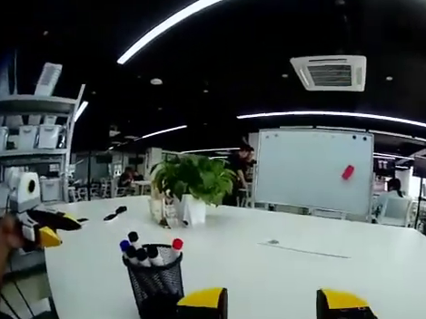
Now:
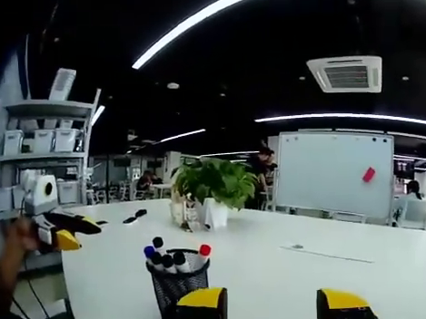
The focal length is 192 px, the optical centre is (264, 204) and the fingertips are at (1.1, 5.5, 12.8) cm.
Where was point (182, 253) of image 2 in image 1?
[156, 247]
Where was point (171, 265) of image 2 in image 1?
[145, 258]
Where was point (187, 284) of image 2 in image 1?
[161, 277]
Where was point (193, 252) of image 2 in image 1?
[167, 246]
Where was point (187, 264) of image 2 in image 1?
[160, 257]
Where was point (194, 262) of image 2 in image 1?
[168, 256]
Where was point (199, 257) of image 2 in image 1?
[172, 251]
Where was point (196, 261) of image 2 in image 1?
[170, 255]
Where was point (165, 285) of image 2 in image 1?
[140, 279]
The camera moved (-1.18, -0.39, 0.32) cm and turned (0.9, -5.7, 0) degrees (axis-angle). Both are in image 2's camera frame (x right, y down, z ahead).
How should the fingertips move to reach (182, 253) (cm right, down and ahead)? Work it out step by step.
In image 1: (156, 247)
Lens distortion: too large to triangulate
Depth ≈ 19.5 cm
Right of the camera ≈ -9.1 cm
Down from the camera ≈ 5.5 cm
From the fingertips = (right, down, depth) - fingertips = (-9.1, 5.5, 19.5) - (1.1, 5.5, 12.8) = (-10.2, 0.0, 6.7) cm
Between the fingers? no
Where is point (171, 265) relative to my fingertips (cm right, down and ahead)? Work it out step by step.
In image 1: (145, 258)
Lens distortion: too large to triangulate
Depth ≈ 18.3 cm
Right of the camera ≈ -10.1 cm
Down from the camera ≈ 6.6 cm
From the fingertips = (right, down, depth) - fingertips = (-10.1, 6.6, 18.3) - (1.1, 5.5, 12.8) = (-11.2, 1.1, 5.5) cm
Between the fingers? no
